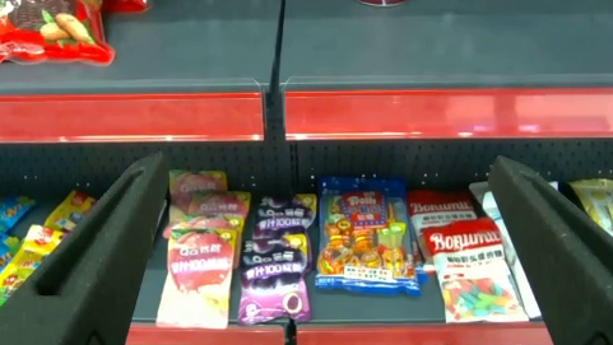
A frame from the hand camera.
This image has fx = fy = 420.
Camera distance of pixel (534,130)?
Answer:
I'd estimate 13.7 inches.
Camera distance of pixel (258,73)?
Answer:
I'd estimate 14.5 inches.
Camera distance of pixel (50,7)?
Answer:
I'd estimate 14.8 inches.
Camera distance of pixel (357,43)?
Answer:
I'd estimate 16.0 inches.
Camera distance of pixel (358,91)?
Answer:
I'd estimate 13.5 inches.
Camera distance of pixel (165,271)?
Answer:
I'd estimate 27.1 inches.
